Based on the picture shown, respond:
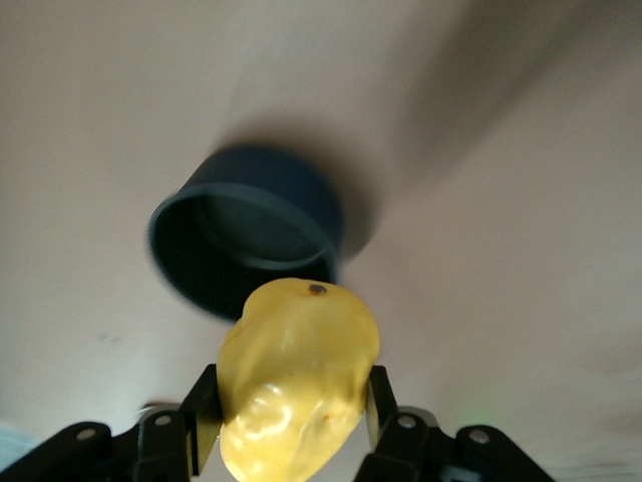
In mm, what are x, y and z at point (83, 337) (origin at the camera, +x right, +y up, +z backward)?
(-396, -157, -635)

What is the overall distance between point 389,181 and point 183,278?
0.22 metres

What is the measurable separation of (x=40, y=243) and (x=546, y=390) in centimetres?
68.2

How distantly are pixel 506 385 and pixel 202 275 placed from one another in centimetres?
41.6

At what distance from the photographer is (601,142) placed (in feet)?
0.95

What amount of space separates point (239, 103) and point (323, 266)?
179mm

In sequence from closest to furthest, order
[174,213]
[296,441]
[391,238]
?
[296,441] → [174,213] → [391,238]

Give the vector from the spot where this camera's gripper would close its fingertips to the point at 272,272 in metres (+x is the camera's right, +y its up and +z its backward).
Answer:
(-0.048, 0.025, -0.280)

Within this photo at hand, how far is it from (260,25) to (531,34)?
185 millimetres

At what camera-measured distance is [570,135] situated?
0.949 ft

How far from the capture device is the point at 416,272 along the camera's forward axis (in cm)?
41.1

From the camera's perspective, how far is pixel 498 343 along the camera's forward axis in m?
0.46

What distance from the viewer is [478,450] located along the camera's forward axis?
0.326ft

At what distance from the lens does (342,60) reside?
0.28 m

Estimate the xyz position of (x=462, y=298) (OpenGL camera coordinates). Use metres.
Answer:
(0.153, -0.061, -0.424)

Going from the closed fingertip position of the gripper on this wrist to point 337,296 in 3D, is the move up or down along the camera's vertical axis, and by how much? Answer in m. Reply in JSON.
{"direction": "up", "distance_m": 0.038}

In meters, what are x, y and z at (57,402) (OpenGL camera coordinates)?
(-0.584, -0.350, -0.844)

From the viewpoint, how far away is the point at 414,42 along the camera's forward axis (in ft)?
0.88

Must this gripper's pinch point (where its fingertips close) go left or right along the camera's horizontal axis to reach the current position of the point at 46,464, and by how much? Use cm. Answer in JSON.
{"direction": "left", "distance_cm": 5.8}

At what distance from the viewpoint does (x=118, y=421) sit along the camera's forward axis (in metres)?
0.86

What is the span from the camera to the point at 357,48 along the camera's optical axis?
27.8 cm

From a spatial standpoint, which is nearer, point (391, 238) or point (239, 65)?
point (239, 65)

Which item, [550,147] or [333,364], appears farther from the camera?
[550,147]

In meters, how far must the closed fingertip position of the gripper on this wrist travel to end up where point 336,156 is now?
0.22

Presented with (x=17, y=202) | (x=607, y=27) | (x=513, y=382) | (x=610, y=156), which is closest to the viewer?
(x=607, y=27)

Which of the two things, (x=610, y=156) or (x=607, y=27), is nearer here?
(x=607, y=27)

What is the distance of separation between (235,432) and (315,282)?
2.52 inches
